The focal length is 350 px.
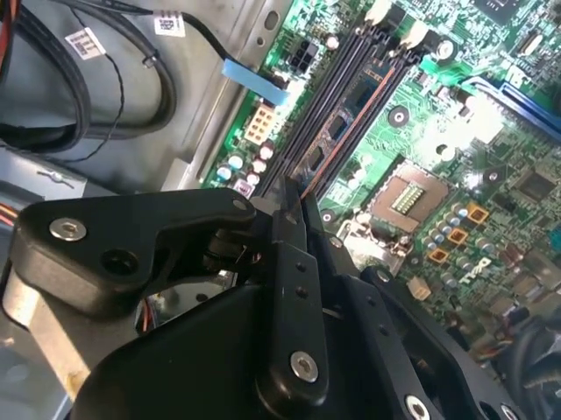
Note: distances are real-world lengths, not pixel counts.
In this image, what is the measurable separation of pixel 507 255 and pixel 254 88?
207mm

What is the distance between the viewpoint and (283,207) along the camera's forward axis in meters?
0.132

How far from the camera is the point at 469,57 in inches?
7.04

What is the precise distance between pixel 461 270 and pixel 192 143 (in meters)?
0.207

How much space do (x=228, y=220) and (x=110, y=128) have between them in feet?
0.441

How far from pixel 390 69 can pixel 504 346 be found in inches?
7.50

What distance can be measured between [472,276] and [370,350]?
218 mm

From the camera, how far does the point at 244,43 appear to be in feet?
0.609

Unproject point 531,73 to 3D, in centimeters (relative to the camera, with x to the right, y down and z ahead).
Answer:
(13.4, -7.3, 18.3)

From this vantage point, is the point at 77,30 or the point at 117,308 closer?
the point at 117,308

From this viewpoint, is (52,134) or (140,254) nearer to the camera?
(140,254)

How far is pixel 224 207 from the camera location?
0.104 meters

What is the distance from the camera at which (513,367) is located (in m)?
0.209

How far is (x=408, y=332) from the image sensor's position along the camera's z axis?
98mm

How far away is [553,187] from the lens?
215 mm

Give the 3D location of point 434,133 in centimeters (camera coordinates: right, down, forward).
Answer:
(8.9, -4.4, 19.9)

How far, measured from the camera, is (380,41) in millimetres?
163

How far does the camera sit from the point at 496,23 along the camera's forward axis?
17.1cm

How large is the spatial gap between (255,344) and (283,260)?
25 millimetres

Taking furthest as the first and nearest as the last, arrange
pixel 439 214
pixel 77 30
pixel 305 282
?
pixel 439 214
pixel 77 30
pixel 305 282

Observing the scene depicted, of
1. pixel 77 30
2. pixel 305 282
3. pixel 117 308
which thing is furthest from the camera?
pixel 77 30

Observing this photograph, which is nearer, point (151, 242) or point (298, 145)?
point (151, 242)

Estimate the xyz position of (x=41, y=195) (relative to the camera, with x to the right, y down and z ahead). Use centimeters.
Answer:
(-11.6, -0.7, 16.8)
